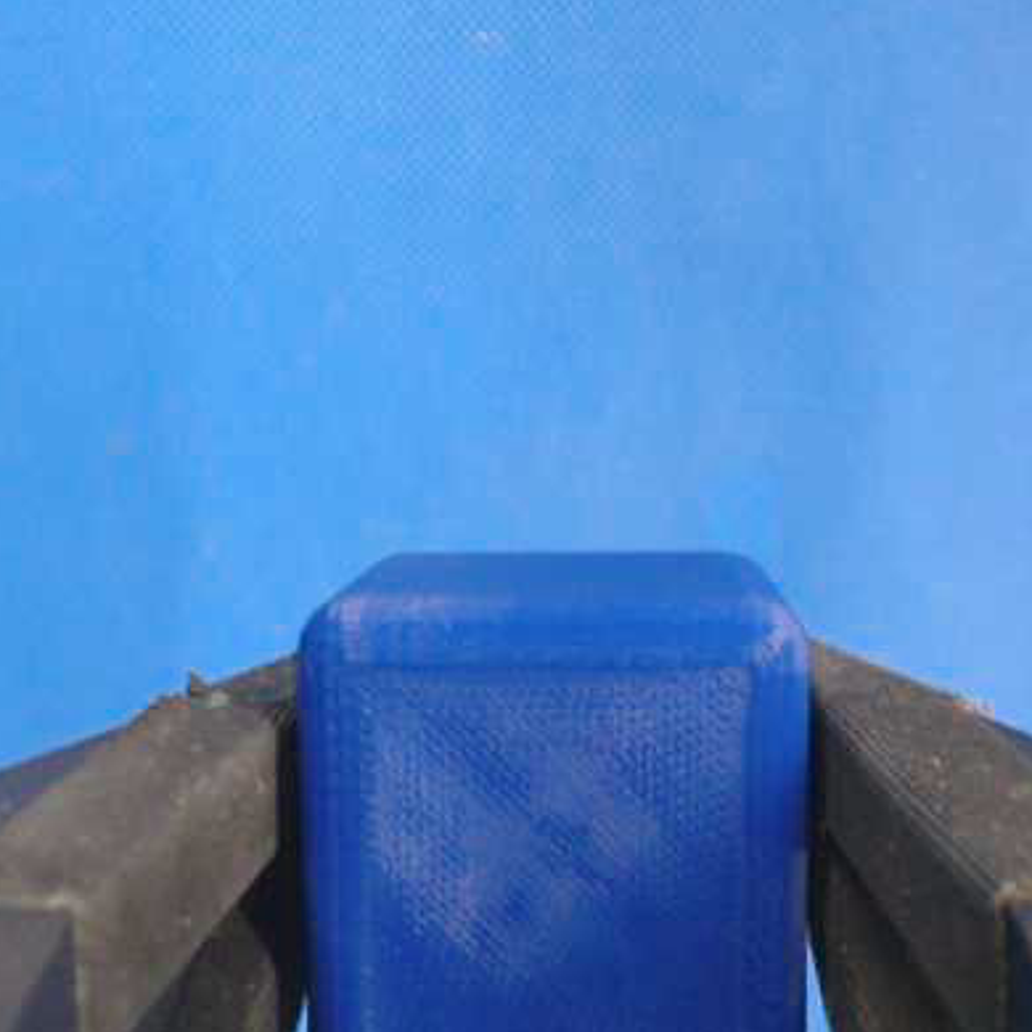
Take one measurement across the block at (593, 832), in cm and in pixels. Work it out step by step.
Physical size ≈ 3.7 cm
Edges: (302, 832), (803, 832)
Apparent size = 803 - 302 = 501 px
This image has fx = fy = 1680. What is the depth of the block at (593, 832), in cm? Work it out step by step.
Depth = focal length · physical size / apparent size = 1680 · 3.7 / 501 = 12.4 cm
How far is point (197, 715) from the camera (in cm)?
13.3
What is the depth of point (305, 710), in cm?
12.4
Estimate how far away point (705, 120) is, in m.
0.251
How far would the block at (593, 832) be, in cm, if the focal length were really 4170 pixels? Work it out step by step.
Depth = focal length · physical size / apparent size = 4170 · 3.7 / 501 = 30.8 cm
